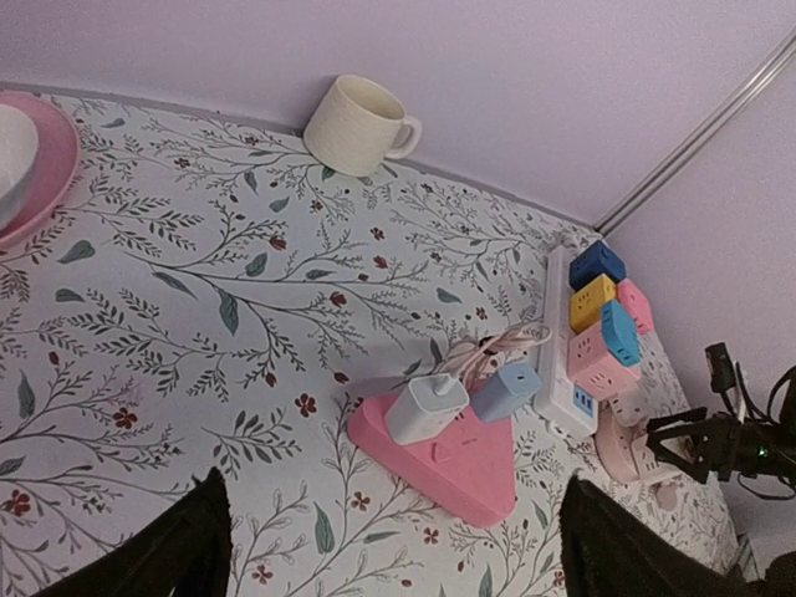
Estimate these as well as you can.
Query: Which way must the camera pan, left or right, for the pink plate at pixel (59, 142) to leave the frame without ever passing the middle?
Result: Right
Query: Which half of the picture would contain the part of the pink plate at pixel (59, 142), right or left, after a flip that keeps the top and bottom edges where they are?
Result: Right
